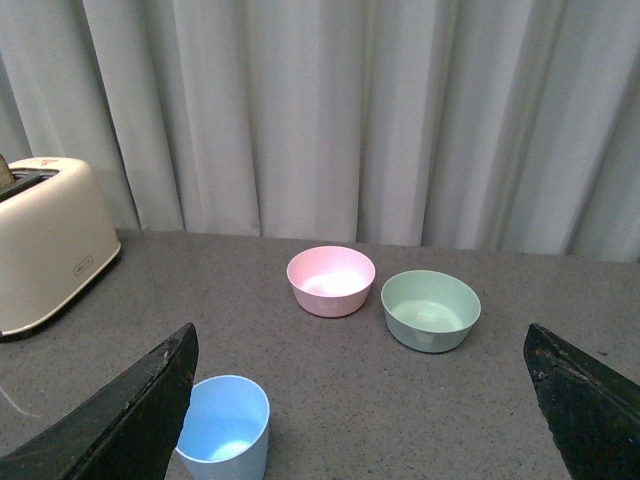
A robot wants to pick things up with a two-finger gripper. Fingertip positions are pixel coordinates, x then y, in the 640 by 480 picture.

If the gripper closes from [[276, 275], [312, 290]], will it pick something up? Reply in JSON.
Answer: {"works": true}

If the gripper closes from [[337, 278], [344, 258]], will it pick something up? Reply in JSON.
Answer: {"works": true}

